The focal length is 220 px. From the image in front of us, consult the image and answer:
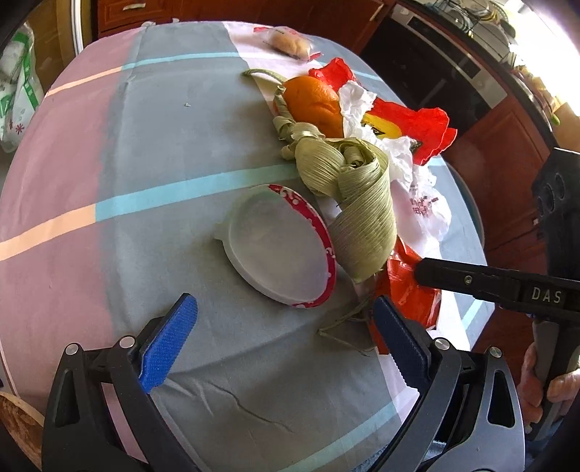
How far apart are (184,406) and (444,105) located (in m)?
2.149

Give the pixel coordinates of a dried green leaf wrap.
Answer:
[358,203]

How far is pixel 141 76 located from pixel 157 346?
0.853 ft

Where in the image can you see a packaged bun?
[291, 41]

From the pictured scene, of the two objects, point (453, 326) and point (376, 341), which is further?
point (453, 326)

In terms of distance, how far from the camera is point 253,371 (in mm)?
111

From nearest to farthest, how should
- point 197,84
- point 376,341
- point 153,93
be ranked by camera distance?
1. point 376,341
2. point 153,93
3. point 197,84

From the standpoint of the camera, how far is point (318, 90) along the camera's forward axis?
6.20 inches

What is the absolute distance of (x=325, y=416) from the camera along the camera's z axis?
11.1 cm

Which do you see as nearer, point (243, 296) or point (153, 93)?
point (243, 296)

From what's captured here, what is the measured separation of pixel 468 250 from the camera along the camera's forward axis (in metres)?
0.231

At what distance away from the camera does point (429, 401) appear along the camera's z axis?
0.039 meters

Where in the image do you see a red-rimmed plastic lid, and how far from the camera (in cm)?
(277, 247), 12.1 cm

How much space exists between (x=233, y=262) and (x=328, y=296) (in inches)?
2.21

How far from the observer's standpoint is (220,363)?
0.107 m

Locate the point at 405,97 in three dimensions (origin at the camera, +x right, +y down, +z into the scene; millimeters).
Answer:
(1090, -1243, 1503)

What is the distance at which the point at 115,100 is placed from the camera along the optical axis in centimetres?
14.0

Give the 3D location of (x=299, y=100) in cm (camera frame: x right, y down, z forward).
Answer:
(1.3, -11.4, 16.2)

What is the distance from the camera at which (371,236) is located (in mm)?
117

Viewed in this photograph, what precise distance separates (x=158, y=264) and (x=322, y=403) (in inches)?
5.29
